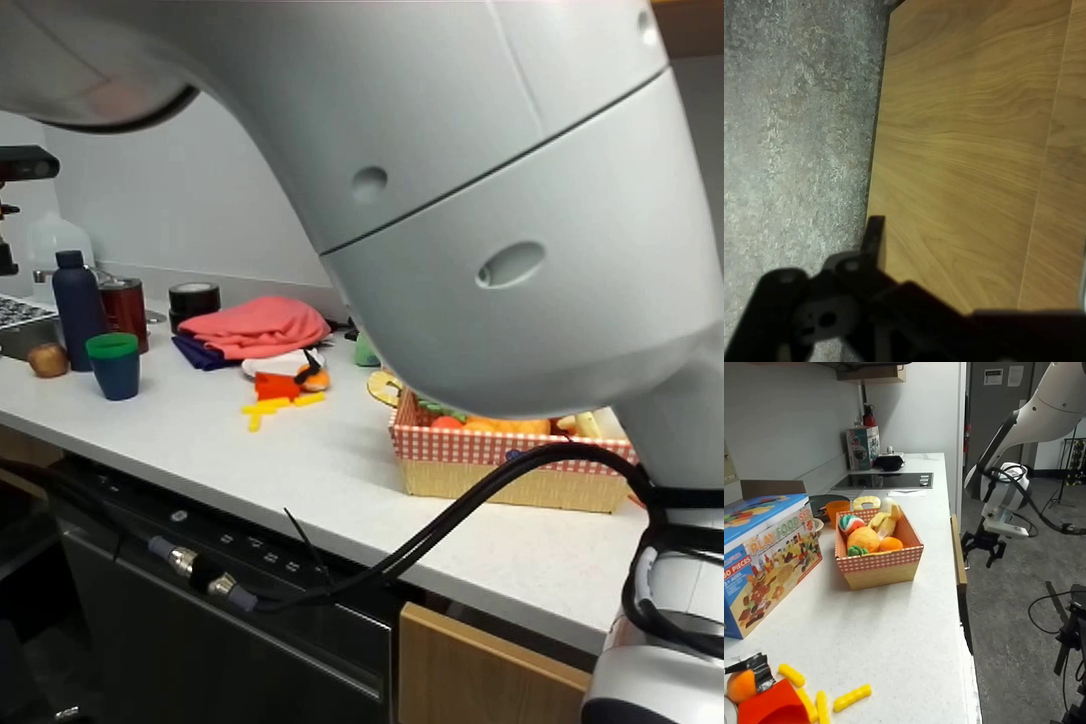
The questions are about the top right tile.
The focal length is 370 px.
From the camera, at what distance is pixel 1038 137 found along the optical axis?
11.41 inches

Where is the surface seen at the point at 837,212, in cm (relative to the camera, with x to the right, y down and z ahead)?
(-16.3, 7.6, 89.2)

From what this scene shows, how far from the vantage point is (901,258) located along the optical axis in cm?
59.9

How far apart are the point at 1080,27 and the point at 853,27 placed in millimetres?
665

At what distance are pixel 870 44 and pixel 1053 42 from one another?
63.2cm

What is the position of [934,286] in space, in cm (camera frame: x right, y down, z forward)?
(3.7, 13.1, 45.9)

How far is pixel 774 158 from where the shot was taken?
2.706 feet

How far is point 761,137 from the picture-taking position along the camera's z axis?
2.651 ft

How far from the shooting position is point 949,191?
1.456 ft

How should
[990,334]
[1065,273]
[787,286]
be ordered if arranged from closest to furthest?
1. [990,334]
2. [787,286]
3. [1065,273]

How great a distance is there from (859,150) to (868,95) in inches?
5.02

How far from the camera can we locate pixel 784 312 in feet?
0.310

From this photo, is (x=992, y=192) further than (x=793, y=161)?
No

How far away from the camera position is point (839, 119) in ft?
2.802

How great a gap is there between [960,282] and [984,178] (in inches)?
4.63

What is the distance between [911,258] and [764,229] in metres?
0.440

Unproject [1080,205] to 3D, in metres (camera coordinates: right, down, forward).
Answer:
(0.116, 0.016, 0.241)

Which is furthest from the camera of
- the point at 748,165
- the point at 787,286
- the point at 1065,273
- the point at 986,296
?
the point at 748,165

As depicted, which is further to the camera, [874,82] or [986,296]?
[874,82]

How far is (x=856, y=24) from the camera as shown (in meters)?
0.828

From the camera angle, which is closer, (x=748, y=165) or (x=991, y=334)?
(x=991, y=334)

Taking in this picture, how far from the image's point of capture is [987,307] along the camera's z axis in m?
0.340

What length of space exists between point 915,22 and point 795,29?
305mm
